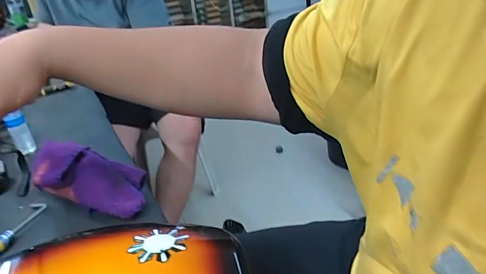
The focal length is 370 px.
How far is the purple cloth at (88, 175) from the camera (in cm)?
50.6
